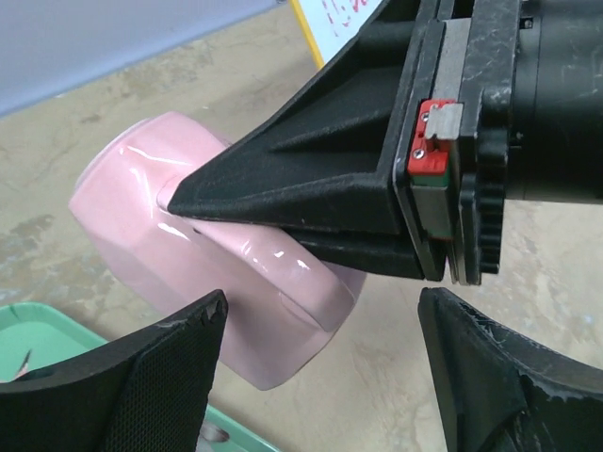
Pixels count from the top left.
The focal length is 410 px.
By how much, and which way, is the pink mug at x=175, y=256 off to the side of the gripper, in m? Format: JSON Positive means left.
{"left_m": 0.053}

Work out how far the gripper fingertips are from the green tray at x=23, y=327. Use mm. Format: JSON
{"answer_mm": 330}

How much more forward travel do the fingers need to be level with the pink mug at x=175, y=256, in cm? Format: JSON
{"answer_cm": 0.6}

